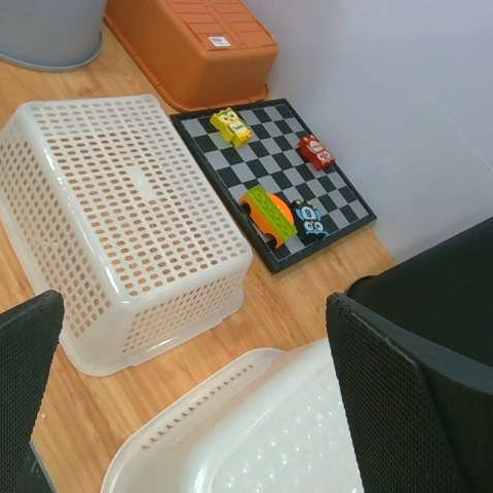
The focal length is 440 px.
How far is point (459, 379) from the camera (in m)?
0.08
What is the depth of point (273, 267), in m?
0.67
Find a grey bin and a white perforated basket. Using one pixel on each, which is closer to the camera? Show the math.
Grey bin: at (37, 33), depth ≈ 63.8 cm
White perforated basket: at (125, 235), depth ≈ 47.6 cm
Compare the depths: 47.6 < 63.8
Closer to the camera: white perforated basket
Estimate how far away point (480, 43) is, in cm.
66.2
